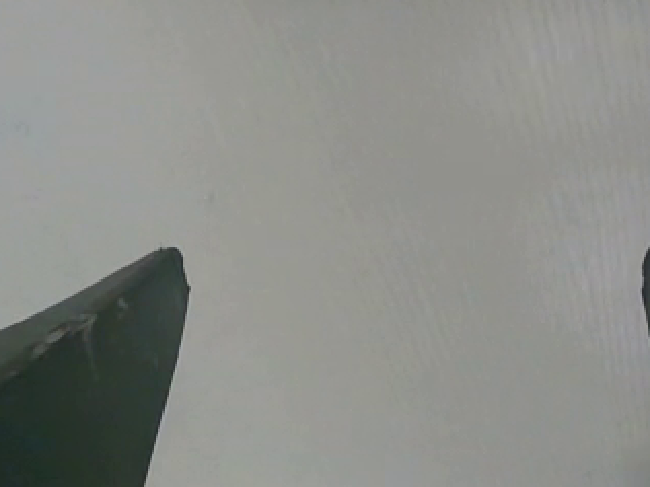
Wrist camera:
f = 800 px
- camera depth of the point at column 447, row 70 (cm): 24.6
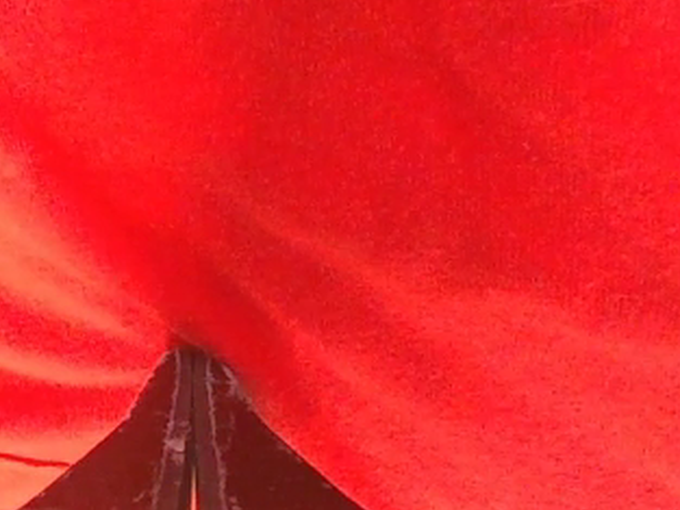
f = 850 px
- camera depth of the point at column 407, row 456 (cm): 14.8
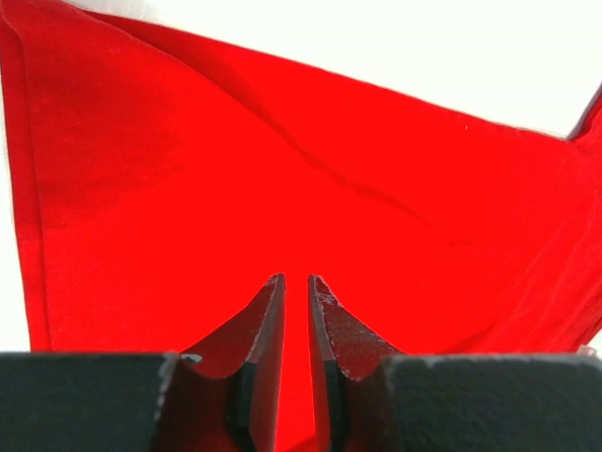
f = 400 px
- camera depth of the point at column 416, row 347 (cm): 35.1
